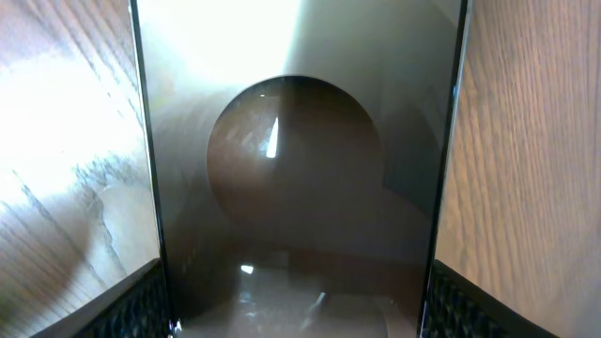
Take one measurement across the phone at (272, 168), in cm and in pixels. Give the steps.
True size ≈ 7.8 cm
Edges: (150, 168), (445, 168)
Size in pixels = 445 - 150 = 295 px
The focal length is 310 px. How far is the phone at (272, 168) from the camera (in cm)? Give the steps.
Depth = focal length · true size / size in pixels = 310 · 7.8 / 295 = 8.2 cm
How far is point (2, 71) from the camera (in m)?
0.17
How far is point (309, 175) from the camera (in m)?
0.08
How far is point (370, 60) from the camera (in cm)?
7.3
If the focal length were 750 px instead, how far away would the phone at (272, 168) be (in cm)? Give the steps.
Depth = focal length · true size / size in pixels = 750 · 7.8 / 295 = 19.8 cm
